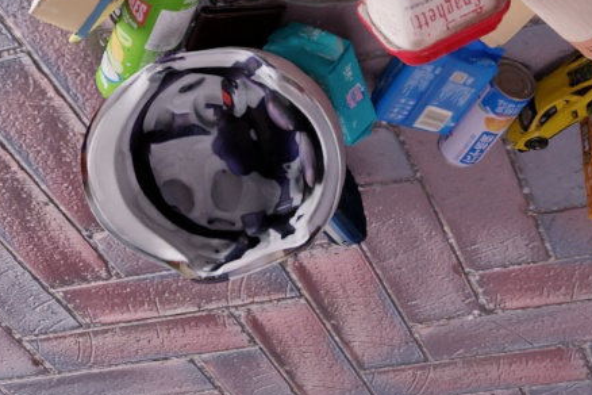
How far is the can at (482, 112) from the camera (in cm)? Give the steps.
Opposite edges: (526, 66), (450, 164)
True size ≈ 13.3 cm
Apparent size = √((526 − 450)² + (164 − 66)²) = 124 px
Focal length ≈ 1240 px
Distance = focal length × true size / apparent size = 1240 × 13.3 / 124 = 133.0 cm
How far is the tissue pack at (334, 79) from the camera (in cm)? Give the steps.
Opposite edges: (279, 28), (370, 133)
True size ≈ 14.2 cm
Apparent size = √((370 − 279)² + (133 − 28)²) = 139 px
Distance = focal length × true size / apparent size = 1240 × 14.2 / 139 = 126.7 cm
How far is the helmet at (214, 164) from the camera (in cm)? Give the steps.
Opposite edges: (81, 169), (347, 169)
True size ≈ 26.3 cm
Apparent size = 347 − 81 = 266 px
Distance = focal length × true size / apparent size = 1240 × 26.3 / 266 = 122.6 cm
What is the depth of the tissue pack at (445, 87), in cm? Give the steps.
Opposite edges: (371, 99), (497, 70)
True size ≈ 13.3 cm
Apparent size = √((497 − 371)² + (99 − 70)²) = 129 px
Distance = focal length × true size / apparent size = 1240 × 13.3 / 129 = 127.8 cm
